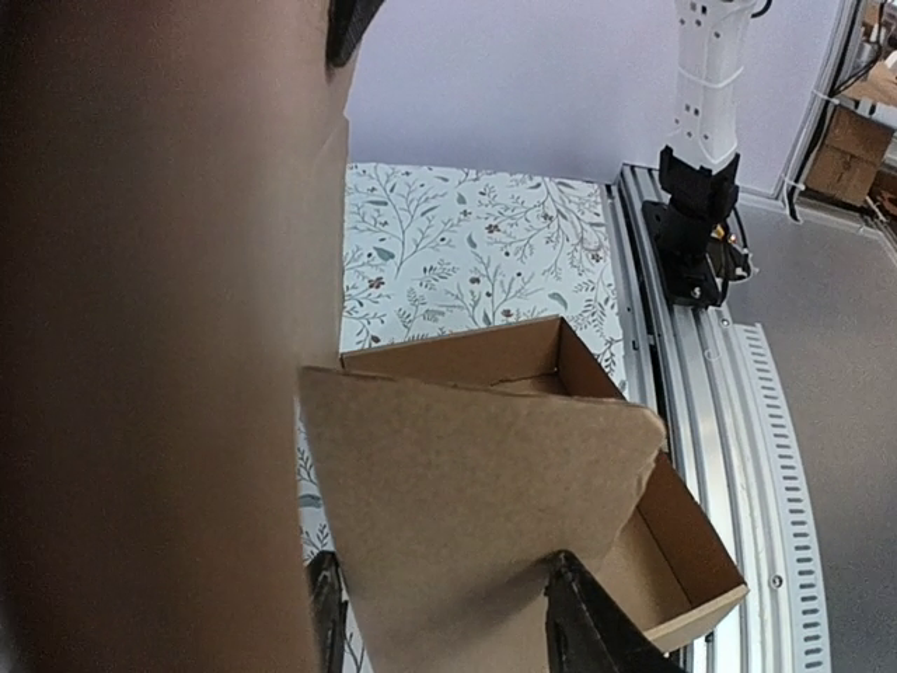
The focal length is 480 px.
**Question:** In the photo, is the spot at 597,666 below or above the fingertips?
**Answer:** below

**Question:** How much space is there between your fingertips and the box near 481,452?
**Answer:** 3.8 centimeters

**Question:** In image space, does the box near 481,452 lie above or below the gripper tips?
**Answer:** above

